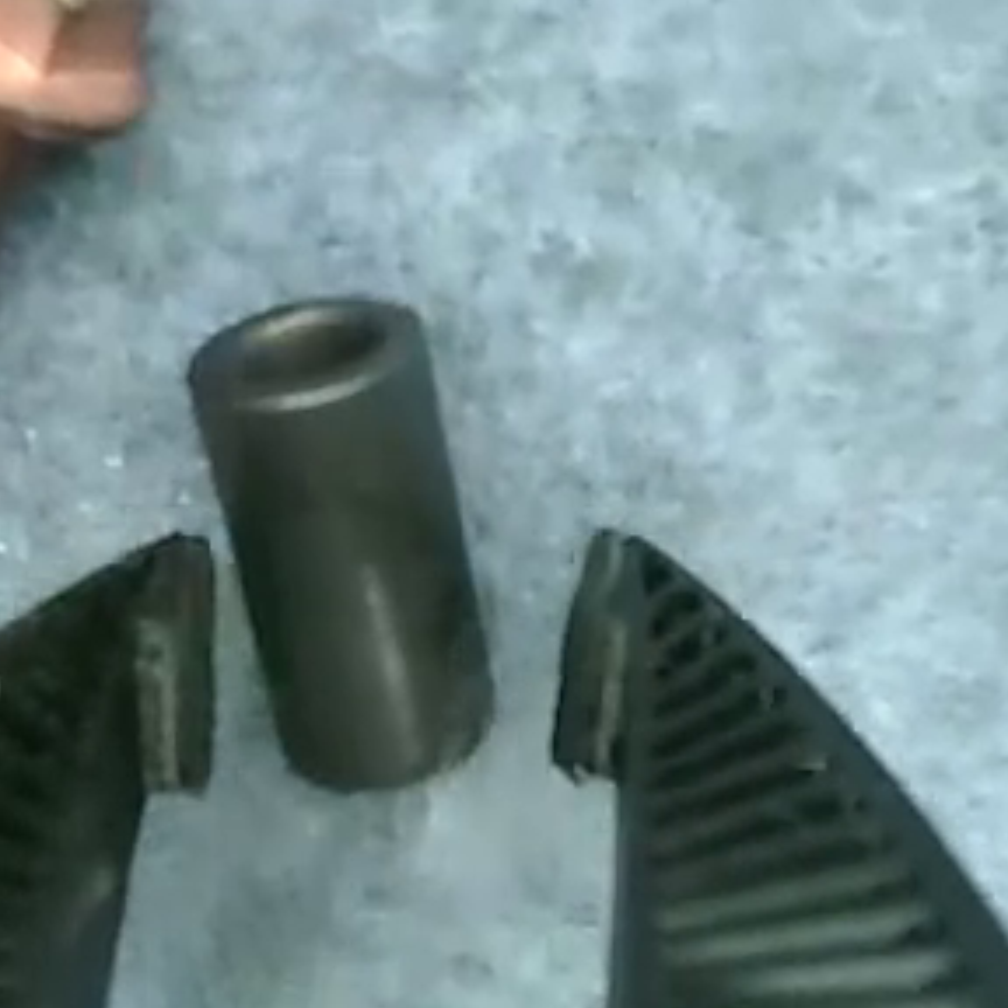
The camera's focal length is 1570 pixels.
(1) Estimate the physical length of the sleeve at (337, 540) from the picture. I need it in mm. Number only.
Solution: 36
(2) What does the sleeve at (337, 540) measure across, in mm? Number only.
Solution: 16
(3) Estimate the distance from the camera to the sleeve at (337, 540). I need it in mm. Number only.
Solution: 108
